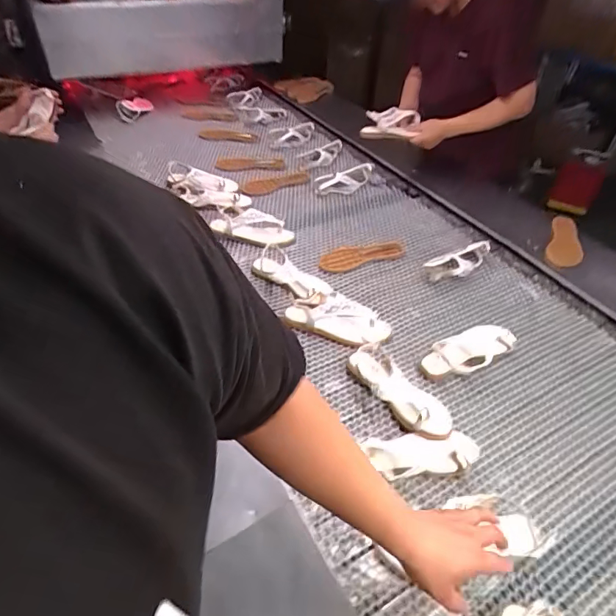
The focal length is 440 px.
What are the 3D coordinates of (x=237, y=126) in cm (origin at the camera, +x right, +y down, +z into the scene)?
(-33.2, -85.7, 207.0)

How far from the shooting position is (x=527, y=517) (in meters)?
0.677

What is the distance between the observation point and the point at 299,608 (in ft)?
1.844

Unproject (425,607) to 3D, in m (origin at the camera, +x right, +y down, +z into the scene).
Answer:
(0.160, 0.409, 0.597)

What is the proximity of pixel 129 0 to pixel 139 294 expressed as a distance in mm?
2162

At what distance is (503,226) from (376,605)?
1.256 meters

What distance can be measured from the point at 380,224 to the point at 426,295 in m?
0.458

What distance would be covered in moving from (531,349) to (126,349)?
0.979 meters

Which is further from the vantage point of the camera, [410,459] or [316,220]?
[316,220]

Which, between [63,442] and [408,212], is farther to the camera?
[408,212]

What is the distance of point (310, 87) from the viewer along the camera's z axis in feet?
7.007

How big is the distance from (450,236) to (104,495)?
1.277m

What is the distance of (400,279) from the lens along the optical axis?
1.148 metres

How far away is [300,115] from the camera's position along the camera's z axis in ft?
7.007

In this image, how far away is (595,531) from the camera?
0.679 meters

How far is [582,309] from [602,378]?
0.197 meters

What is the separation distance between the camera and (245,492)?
653 millimetres

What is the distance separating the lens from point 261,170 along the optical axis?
5.270ft

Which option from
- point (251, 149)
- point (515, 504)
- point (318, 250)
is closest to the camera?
point (515, 504)

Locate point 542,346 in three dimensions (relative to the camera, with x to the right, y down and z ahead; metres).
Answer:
(0.521, 0.086, 0.970)

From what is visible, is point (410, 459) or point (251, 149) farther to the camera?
point (251, 149)

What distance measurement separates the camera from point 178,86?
7.174 ft

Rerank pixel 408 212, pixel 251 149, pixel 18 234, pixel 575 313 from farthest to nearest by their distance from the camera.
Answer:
pixel 251 149 > pixel 408 212 > pixel 575 313 > pixel 18 234
